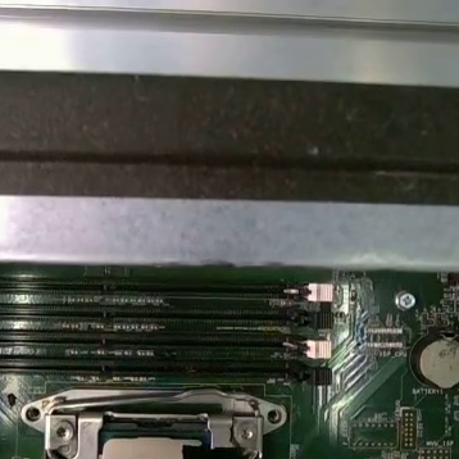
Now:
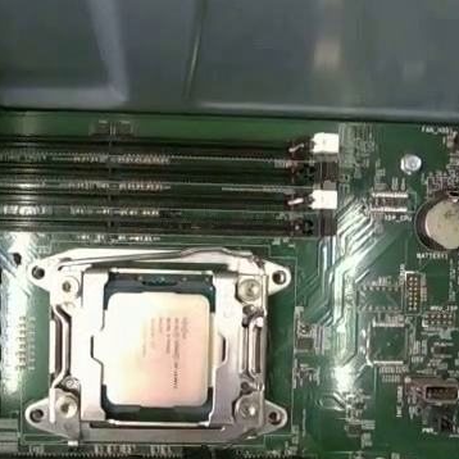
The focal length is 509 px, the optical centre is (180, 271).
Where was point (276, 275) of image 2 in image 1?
[271, 413]
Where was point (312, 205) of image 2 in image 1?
[307, 353]
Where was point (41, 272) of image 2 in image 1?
[36, 413]
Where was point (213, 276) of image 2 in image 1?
[208, 419]
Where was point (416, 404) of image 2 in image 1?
out of view
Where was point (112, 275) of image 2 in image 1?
[107, 418]
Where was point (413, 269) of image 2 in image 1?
[408, 405]
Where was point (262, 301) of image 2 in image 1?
[257, 443]
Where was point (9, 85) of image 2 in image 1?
hidden
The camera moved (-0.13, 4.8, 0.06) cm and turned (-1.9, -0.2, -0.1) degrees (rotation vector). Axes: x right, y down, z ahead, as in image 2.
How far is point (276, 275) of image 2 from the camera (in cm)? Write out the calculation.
Match in image 1: (271, 413)
Lens distortion: small
With the camera's turn undone = (271, 413) rotated by (1.9, 0.2, 0.1) degrees = (272, 395)
Shift in y = 395 - 275 = 120 px
Pixels from centre = 395 - 271 = 124 px
Depth = (focal length * move down - pixels from centre * move ahead) / shift = (509 * 4.8 - 124 * 0.06) / 120 = (2443.2 - 7.44) / 120 = 2435.76 / 120 = 20.3 cm
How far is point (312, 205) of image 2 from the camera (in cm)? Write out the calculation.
Match in image 1: (307, 353)
Lens distortion: small
With the camera's turn undone = (307, 353) rotated by (1.9, 0.2, 0.1) degrees = (308, 336)
Shift in y = 336 - 205 = 131 px
Pixels from centre = 336 - 271 = 65 px
Depth = (focal length * move down - pixels from centre * move ahead) / shift = (509 * 4.8 - 65 * 0.06) / 131 = (2443.2 - 3.9) / 131 = 2439.3 / 131 = 18.6 cm
